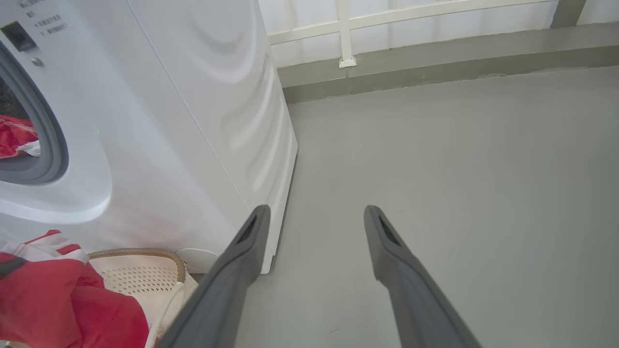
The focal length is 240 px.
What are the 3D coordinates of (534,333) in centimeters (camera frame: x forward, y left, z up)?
(32.0, -32.0, -22.9)

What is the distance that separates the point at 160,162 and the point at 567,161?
0.779m

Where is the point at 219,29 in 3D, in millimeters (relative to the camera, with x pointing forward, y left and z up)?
(341, 130, 208)

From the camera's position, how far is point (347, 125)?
0.789 metres

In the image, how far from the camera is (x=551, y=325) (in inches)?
12.67

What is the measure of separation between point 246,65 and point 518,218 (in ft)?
1.918

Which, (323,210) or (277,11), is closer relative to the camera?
(323,210)

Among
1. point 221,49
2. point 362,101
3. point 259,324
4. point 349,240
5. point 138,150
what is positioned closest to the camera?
point 138,150

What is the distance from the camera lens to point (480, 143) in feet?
1.982

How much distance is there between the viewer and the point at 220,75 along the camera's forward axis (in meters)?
0.338

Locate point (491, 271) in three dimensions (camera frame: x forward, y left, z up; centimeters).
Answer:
(39.2, -30.7, -16.6)

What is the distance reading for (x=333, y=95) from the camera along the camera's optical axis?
932mm

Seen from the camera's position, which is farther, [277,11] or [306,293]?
[277,11]

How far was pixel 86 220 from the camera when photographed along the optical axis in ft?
1.231

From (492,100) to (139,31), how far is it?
2.905 ft

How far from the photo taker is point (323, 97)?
94.3cm

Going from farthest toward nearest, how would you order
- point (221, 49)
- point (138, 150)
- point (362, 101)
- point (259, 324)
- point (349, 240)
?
1. point (362, 101)
2. point (349, 240)
3. point (259, 324)
4. point (221, 49)
5. point (138, 150)

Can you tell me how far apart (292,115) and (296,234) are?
1.706 ft

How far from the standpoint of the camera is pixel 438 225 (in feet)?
1.549

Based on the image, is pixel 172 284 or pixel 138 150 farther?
pixel 172 284

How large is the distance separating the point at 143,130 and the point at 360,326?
0.405 metres

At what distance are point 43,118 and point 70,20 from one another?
0.162 m

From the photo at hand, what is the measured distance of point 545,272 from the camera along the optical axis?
0.372 metres
